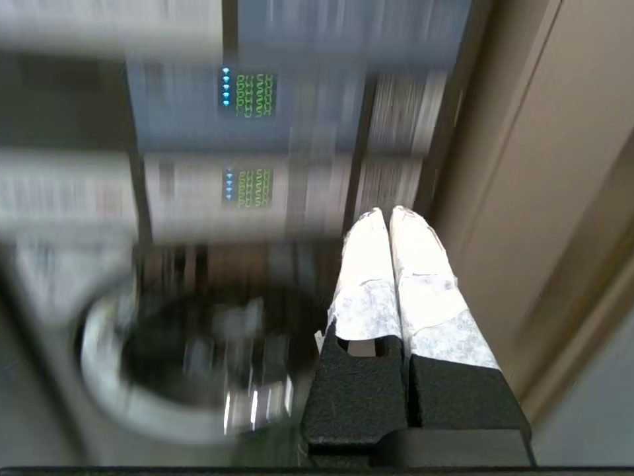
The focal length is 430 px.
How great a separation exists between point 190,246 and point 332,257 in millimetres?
219

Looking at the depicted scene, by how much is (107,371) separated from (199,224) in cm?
34.1

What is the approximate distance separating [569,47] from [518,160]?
0.565 ft

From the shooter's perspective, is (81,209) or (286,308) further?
(286,308)

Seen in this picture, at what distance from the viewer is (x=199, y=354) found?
781mm

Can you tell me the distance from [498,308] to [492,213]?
0.843ft

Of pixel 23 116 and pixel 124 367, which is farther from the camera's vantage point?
pixel 124 367

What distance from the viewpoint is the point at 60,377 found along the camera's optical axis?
75.1 cm

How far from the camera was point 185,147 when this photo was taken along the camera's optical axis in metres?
0.547

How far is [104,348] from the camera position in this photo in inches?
28.55

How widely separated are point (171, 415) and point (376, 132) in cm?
67.2

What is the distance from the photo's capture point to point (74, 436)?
0.864 meters

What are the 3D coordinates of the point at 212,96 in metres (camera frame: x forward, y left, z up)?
(0.517, 0.122, 0.166)

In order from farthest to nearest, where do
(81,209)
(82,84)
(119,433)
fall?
(119,433) > (81,209) > (82,84)

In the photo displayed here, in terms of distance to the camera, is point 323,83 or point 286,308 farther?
point 286,308

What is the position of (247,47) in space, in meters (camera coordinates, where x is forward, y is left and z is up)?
(0.493, 0.078, 0.214)

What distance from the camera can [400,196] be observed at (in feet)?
2.203

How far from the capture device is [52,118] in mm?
502

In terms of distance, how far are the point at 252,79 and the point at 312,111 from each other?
0.083 meters

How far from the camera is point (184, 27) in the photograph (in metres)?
0.470

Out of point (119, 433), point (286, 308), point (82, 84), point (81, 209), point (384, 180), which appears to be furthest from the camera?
point (119, 433)

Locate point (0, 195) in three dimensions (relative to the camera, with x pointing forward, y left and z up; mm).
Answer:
(548, 380, 51)

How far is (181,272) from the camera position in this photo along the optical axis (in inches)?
26.11
